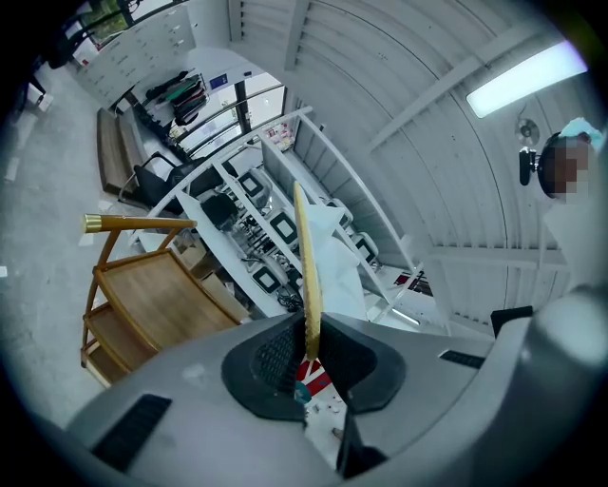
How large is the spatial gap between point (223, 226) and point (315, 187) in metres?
1.107

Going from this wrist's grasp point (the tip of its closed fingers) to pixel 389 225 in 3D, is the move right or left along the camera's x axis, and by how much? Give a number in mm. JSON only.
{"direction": "right", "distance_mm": 739}

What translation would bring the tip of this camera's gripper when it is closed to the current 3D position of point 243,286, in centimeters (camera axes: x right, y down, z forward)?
(-45.6, 24.6, 82.8)

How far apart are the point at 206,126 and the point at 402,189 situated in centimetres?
562.5

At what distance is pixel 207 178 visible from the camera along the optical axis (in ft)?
4.083

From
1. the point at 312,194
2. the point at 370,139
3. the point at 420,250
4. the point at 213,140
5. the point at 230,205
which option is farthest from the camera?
the point at 213,140

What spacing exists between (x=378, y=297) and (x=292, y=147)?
6.907ft

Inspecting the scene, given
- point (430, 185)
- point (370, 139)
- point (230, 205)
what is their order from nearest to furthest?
point (230, 205), point (430, 185), point (370, 139)

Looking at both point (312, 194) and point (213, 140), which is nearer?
point (312, 194)

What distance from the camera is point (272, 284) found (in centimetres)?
117.8

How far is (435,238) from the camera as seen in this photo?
187.9cm

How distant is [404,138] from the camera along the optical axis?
4.320ft

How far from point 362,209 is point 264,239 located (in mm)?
4016

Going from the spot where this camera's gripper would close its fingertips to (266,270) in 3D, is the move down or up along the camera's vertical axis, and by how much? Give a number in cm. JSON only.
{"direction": "down", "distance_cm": 16.4}

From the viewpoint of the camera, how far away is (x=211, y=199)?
3.628ft

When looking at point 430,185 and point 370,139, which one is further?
point 370,139

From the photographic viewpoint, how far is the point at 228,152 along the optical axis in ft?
2.996

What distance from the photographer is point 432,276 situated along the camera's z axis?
208.0 centimetres

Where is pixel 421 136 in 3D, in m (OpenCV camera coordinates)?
(1.273, -1.207, 1.132)

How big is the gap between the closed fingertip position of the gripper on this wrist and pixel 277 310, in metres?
1.191

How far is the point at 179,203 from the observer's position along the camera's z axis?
42.70 inches

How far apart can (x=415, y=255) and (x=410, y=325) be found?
3.549 m

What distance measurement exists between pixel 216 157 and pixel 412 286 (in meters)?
5.503

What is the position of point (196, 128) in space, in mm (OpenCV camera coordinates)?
(-3403, -3522, 3024)

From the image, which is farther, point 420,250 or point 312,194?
point 420,250

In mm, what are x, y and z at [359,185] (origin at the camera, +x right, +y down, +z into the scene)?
(438, -499, 1128)

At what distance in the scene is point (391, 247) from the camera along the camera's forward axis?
137.5 centimetres
